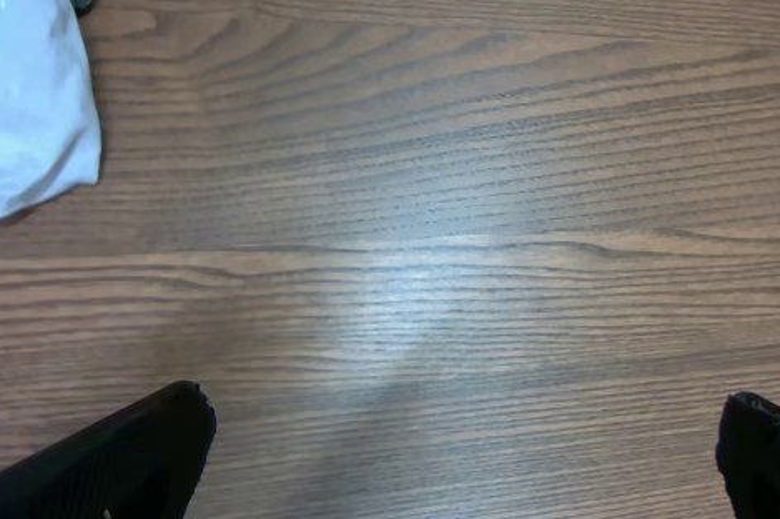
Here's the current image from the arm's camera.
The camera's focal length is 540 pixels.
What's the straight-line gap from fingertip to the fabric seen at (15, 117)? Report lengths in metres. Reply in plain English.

0.232m away.

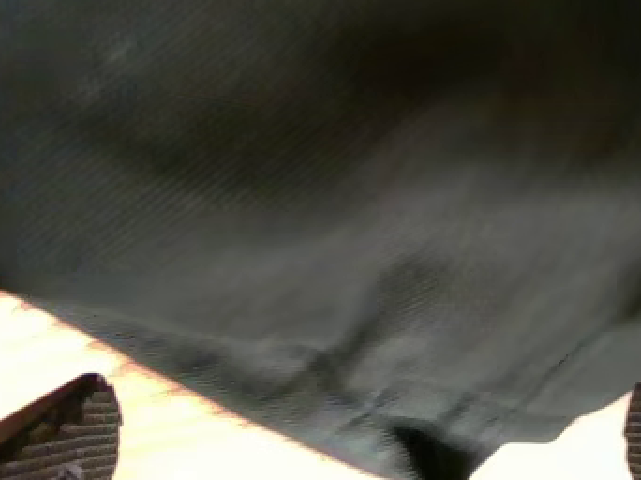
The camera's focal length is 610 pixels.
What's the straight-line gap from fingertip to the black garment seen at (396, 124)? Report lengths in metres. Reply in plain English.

0.045m away.

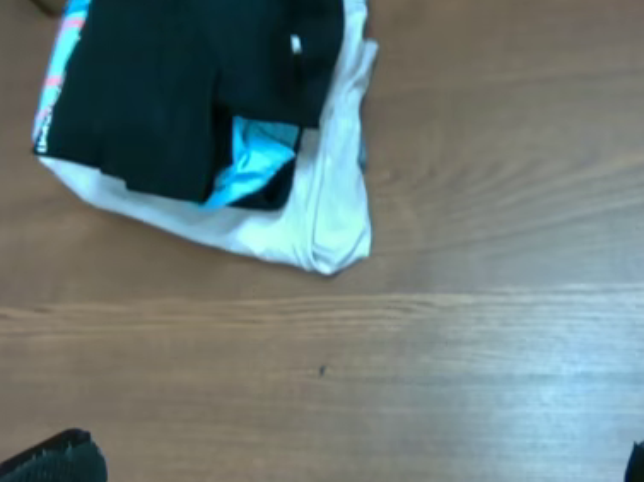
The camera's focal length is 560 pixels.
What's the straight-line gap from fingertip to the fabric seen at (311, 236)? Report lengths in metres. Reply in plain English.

0.392m away.

